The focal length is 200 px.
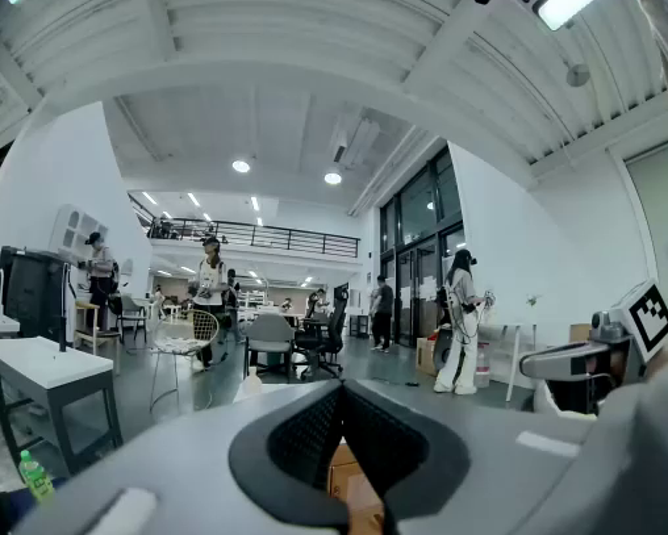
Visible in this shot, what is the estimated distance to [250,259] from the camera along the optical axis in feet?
19.865

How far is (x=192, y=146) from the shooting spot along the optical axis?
495.7 cm

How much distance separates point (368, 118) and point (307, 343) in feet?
17.344

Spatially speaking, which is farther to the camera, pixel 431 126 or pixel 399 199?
pixel 399 199

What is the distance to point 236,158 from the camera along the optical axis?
5.676 m

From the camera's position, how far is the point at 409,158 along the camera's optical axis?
4729 millimetres

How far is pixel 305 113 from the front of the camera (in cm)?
446.3

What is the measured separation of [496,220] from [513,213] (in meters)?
0.283

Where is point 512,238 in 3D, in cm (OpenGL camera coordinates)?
(232.6, 43.1, -206.5)

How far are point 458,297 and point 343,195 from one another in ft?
20.465

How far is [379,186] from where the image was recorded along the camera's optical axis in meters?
6.050

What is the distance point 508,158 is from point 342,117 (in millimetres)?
3948

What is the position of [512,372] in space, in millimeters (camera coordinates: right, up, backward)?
(1699, -975, -1329)

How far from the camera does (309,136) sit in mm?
5121

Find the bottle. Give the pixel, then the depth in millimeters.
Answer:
(249, 387), 664 millimeters

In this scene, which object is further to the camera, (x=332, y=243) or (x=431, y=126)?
(x=332, y=243)

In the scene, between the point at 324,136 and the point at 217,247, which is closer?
the point at 217,247

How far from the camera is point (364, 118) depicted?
4.352 meters
